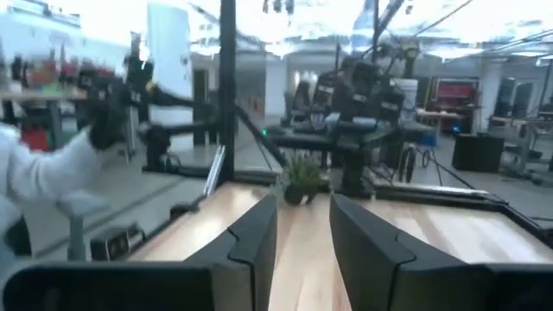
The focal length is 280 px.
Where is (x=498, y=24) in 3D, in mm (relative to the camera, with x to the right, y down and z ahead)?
(3278, -1965, 4126)

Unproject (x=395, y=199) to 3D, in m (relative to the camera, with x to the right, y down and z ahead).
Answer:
(0.311, 0.110, 0.741)

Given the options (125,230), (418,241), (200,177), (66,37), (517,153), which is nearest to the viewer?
(418,241)

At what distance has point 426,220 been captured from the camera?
62.8cm

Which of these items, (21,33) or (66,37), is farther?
(66,37)

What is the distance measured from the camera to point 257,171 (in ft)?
2.89

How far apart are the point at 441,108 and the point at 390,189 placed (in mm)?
4478

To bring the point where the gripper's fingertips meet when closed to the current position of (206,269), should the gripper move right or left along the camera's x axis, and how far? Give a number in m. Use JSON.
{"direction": "left", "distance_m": 0.019}

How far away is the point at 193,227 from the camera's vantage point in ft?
1.80

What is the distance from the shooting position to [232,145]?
810 mm

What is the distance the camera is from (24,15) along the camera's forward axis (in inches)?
126.07

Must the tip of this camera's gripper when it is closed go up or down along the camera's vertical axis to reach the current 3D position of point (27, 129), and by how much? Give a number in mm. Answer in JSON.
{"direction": "up", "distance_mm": 306}

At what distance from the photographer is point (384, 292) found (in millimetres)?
65

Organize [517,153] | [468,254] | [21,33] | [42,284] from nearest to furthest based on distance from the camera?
[42,284], [468,254], [21,33], [517,153]

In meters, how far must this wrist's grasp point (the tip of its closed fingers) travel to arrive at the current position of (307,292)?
0.33

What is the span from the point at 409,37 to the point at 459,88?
1.12 metres

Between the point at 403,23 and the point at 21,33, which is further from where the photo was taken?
the point at 403,23

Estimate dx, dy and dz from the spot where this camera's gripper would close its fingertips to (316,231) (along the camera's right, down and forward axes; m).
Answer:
(0.067, 0.128, 0.451)

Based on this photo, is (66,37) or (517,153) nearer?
(66,37)

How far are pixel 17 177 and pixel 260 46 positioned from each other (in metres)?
4.20

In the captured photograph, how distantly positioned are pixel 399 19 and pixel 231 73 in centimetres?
448.6

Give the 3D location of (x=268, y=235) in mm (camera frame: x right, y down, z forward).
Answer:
(-3, 21, 76)

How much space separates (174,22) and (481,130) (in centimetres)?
480.5

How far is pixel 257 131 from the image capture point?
799 mm

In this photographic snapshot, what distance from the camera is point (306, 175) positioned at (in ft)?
2.13

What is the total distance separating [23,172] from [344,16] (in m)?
4.32

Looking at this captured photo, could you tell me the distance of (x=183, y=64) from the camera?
3623 mm
